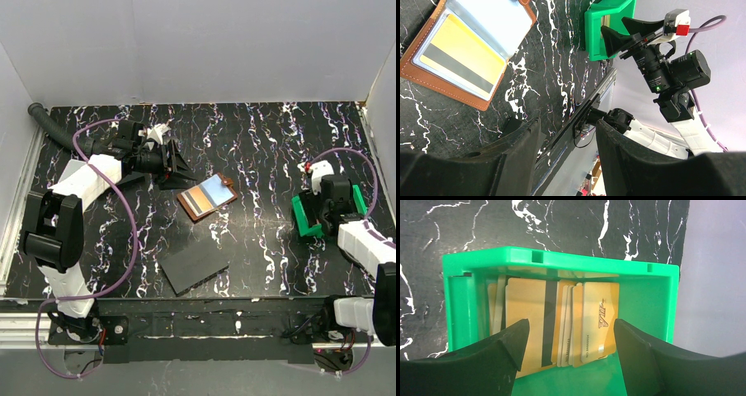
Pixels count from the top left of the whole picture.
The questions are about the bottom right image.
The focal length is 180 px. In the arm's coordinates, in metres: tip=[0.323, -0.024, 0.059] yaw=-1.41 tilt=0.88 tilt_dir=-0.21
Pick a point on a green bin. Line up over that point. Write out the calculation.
Green bin: pixel (559, 256)
Spot straight below the gripper: (553, 315)
Offset right in the image ≈ -0.018 m, ignoring height (the point only appears right of the landing spot because of the viewpoint)
Offset up in the image ≈ 0.046 m
Image right, in the arm's axes = (cos(yaw), sin(yaw)) = (cos(-1.41), sin(-1.41)) = (0.160, -0.987)
Image up, in the arm's axes = (-sin(yaw), cos(yaw)) = (0.987, 0.160)
Move = offset right × image right + offset up × image up = -0.018 × (0.160, -0.987) + 0.046 × (0.987, 0.160) = (0.043, 0.025) m
Goal = tip + move = (0.323, -0.024) + (0.043, 0.025) = (0.366, 0.001) m
Distance to move = √(0.043² + 0.025²) = 0.050 m
Lined up before the move (within 0.02 m)? 0.050 ≥ 0.02, so no
